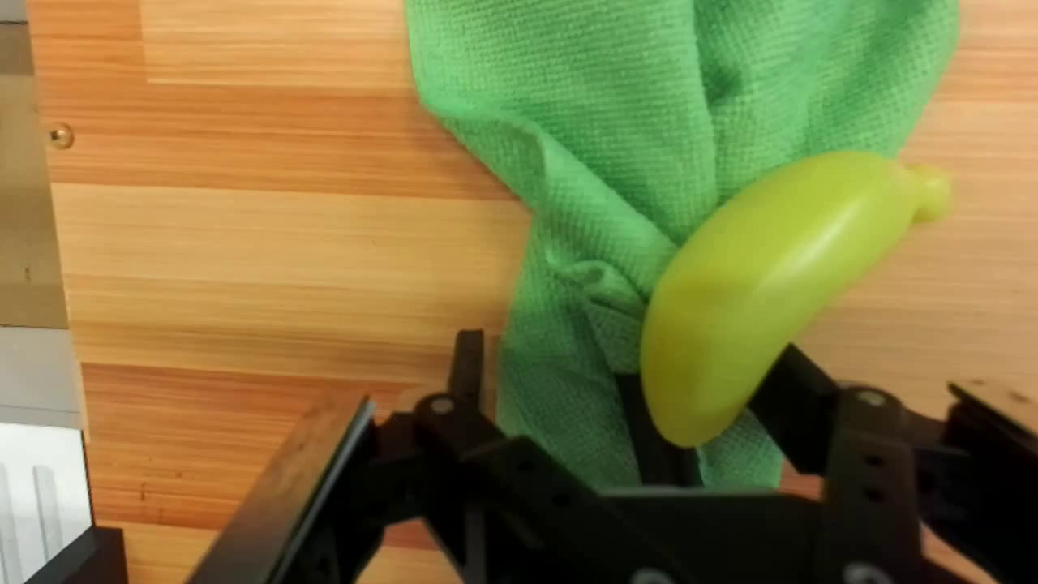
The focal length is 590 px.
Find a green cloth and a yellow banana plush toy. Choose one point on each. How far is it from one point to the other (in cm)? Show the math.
Green cloth: pixel (628, 104), depth ≈ 15.0 cm
Yellow banana plush toy: pixel (805, 229), depth ≈ 13.2 cm
Offset across the image ≈ 4.9 cm
Depth offset = 15.0 − 13.2 = 1.8 cm
Straight-line distance = √(offset across the image² + depth offset²) = √(4.9² + 1.8²) = 5.2 cm
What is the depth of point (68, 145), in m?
0.187
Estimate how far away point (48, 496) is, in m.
0.220
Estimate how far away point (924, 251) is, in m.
0.168
